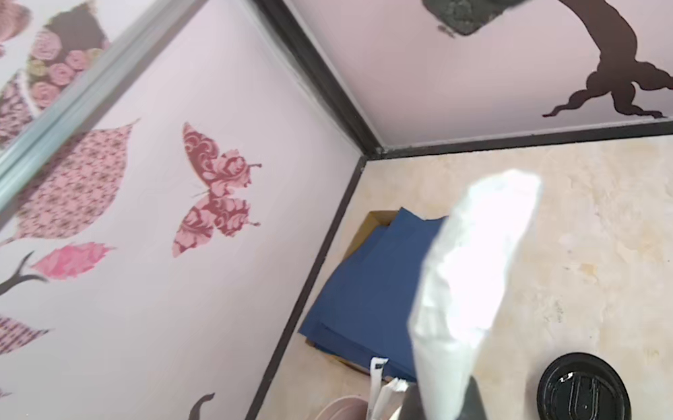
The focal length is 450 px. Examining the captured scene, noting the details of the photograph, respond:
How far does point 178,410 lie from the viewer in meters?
0.702

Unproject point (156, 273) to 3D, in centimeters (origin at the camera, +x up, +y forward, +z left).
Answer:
(-7.4, 68.0, 22.9)

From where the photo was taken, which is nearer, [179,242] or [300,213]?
[179,242]

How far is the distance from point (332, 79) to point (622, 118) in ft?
1.739

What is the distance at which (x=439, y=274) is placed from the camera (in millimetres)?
73

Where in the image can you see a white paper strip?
(471, 272)

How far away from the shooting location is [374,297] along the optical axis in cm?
62.1

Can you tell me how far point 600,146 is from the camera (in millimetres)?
618

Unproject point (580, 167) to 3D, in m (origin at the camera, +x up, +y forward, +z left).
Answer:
(0.057, 0.618, -0.365)

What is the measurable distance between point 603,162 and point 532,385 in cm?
31.6

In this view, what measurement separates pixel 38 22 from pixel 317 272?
1.754 feet

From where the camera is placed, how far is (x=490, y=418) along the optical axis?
0.515m

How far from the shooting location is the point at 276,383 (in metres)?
0.727

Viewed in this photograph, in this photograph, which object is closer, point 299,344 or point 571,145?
point 571,145

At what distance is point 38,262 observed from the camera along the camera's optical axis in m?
0.581

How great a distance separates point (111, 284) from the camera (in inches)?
25.17

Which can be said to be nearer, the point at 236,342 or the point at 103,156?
the point at 103,156

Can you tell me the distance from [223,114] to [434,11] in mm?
707
